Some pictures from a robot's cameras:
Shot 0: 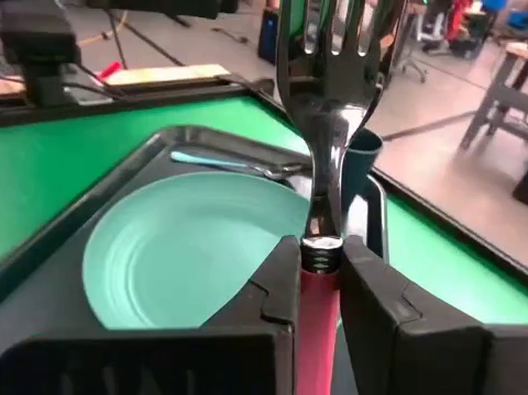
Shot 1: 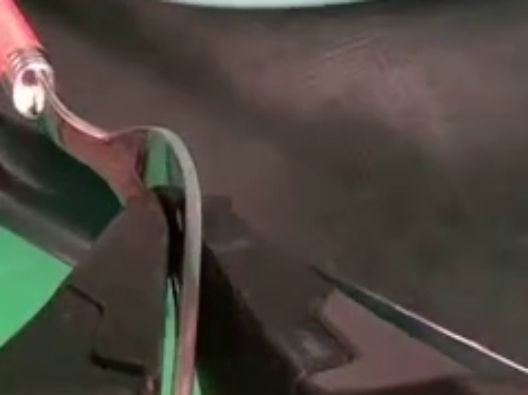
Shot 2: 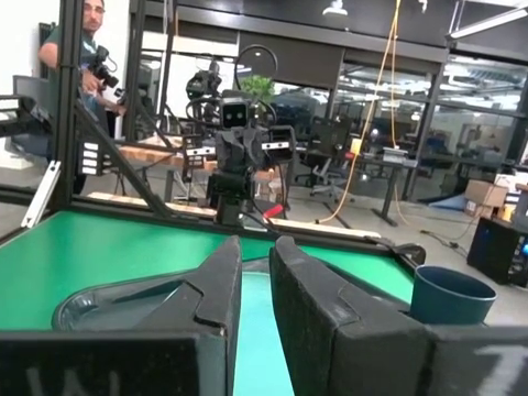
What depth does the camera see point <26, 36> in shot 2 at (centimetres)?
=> 311.7 centimetres
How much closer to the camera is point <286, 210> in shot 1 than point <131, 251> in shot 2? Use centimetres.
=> 39.9 centimetres
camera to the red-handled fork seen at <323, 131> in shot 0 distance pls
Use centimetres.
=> 9.6 centimetres
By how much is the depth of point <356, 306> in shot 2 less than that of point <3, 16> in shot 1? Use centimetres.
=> 9.0 centimetres
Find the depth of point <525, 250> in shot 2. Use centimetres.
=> 299.3 centimetres
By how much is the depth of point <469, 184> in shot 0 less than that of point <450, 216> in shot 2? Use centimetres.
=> 250.8 centimetres
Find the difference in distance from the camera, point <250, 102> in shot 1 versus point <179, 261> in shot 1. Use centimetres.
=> 8.8 centimetres
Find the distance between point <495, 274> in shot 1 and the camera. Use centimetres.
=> 17.1 centimetres
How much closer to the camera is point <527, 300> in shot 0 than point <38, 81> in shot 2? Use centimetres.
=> 229.9 centimetres
